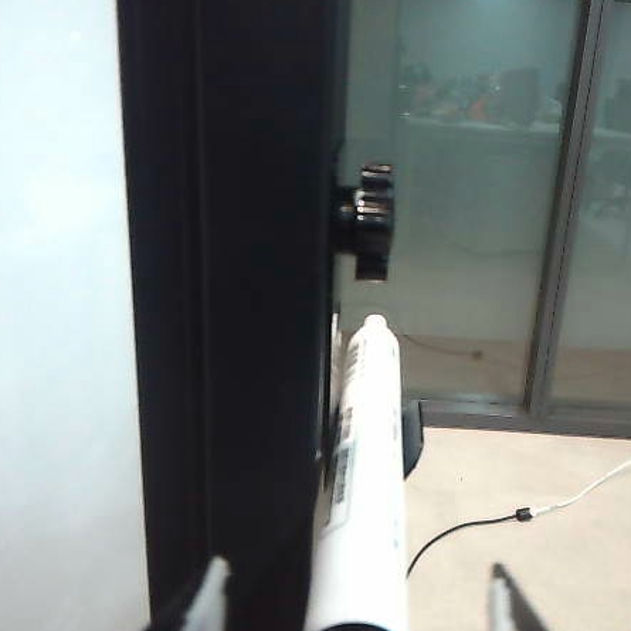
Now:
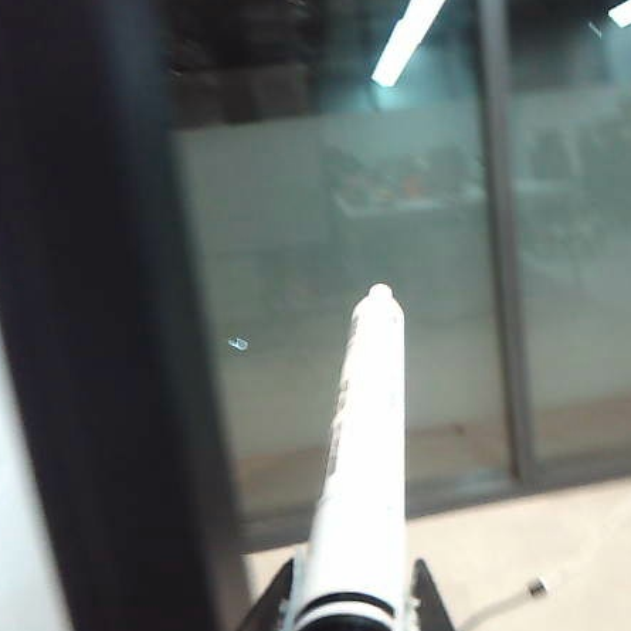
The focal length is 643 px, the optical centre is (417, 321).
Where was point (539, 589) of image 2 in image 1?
[527, 517]
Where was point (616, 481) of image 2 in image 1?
[622, 434]
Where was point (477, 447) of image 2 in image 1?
[493, 369]
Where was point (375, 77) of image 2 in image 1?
out of view
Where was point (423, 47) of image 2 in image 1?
out of view
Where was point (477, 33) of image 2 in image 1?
out of view
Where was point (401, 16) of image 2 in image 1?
out of view
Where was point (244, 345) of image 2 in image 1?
hidden
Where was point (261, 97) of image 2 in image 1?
out of view
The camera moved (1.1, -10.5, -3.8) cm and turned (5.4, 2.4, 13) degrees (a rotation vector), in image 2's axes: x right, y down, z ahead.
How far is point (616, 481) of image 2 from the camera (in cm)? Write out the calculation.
Match in image 1: (622, 434)
Lens distortion: small
With the camera's turn undone = (622, 434) rotated by (-5.4, -2.4, -13) degrees = (623, 449)
Shift in y = 449 − 481 = -32 px
Pixels from centre = 449 − 321 = 128 px
Depth = (focal length × move down − pixels from centre × move ahead) / shift = (643 × (-10.5) − 128 × (-3.8)) / (-32) = (-6751.5 − (-486.4)) / (-32) = -6265.1 / (-32) = 195.8 cm
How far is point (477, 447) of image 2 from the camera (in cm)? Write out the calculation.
Match in image 1: (493, 369)
Lens distortion: small
With the camera's turn undone = (493, 369) rotated by (-5.4, -2.4, -13) degrees = (482, 414)
Shift in y = 414 − 447 = -33 px
Pixels from centre = 414 − 321 = 93 px
Depth = (focal length × move down − pixels from centre × move ahead) / shift = (643 × (-10.5) − 93 × (-3.8)) / (-33) = (-6751.5 − (-353.4)) / (-33) = -6398.1 / (-33) = 193.9 cm
